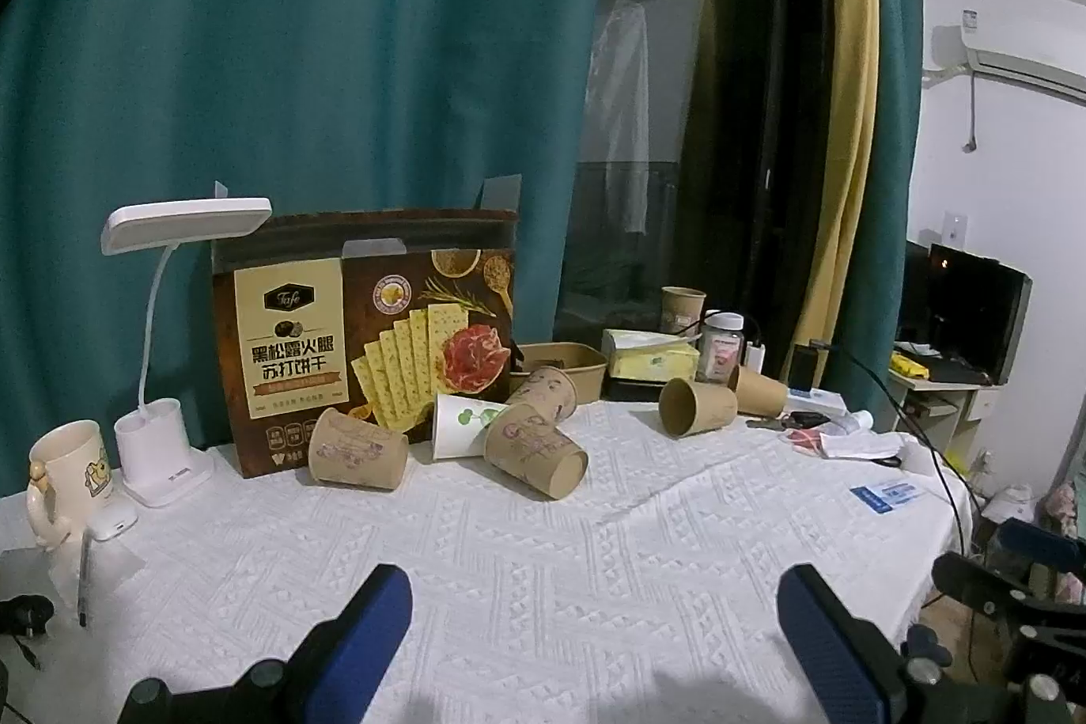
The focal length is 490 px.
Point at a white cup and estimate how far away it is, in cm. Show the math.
Position in the image: (459, 424)
Opposite edges: (463, 456), (471, 398)
Apparent span = sqrt((471 - 463)^2 + (456 - 398)^2) = 59 px
Physical span ≈ 6.0 cm
Distance from the camera = focal length * physical span / apparent span = 490 * 6.0 / 59 = 49.8 cm
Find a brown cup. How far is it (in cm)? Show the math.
Position in the image: (525, 445)
Opposite edges: (495, 419), (573, 490)
Apparent span = sqrt((573 - 495)^2 + (490 - 419)^2) = 105 px
Physical span ≈ 10.0 cm
Distance from the camera = focal length * physical span / apparent span = 490 * 10.0 / 105 = 46.7 cm
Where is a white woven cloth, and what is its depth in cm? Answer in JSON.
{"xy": [591, 710], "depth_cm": 25.5}
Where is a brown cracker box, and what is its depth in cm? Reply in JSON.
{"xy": [314, 299], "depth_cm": 39.6}
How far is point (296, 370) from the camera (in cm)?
41.2
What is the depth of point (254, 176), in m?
0.38
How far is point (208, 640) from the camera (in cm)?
23.3
